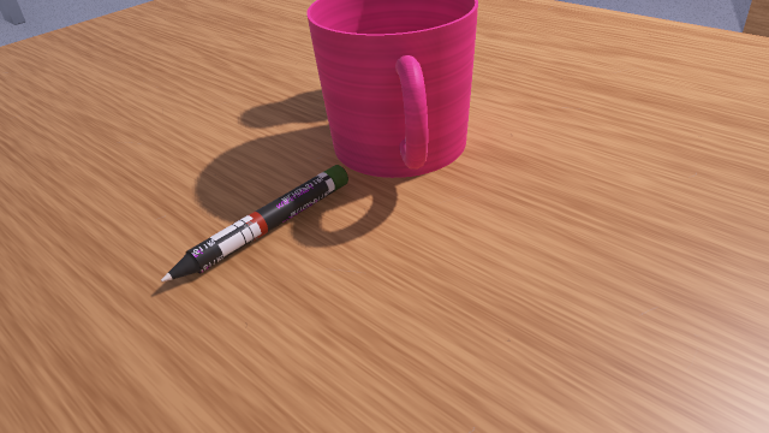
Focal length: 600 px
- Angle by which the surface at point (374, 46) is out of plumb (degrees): 3 degrees
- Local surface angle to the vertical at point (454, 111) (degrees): 4 degrees
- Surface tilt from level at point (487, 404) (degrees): 0 degrees
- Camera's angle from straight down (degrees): 54 degrees
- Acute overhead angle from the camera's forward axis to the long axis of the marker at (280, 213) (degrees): 46 degrees
